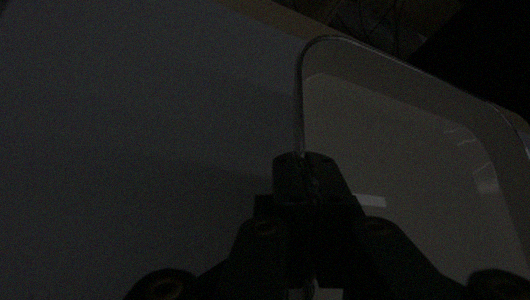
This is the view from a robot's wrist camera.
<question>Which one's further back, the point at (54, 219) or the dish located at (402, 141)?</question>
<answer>The dish located at (402, 141) is deeper.</answer>
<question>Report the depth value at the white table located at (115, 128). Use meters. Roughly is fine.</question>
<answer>It's about 0.19 m away.</answer>
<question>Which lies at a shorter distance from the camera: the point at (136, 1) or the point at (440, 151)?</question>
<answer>The point at (440, 151), it seems.</answer>
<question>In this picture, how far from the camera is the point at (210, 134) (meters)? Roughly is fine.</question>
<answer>Maybe 0.22 m.</answer>
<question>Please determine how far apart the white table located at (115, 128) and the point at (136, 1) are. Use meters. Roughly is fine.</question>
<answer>About 0.13 m, straight-line.</answer>
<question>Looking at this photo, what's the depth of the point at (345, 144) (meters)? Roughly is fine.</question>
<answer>0.17 m from the camera.</answer>
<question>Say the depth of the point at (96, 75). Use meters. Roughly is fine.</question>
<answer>0.20 m, roughly.</answer>
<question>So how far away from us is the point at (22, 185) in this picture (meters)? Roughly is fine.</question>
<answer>The depth is 0.15 m.</answer>
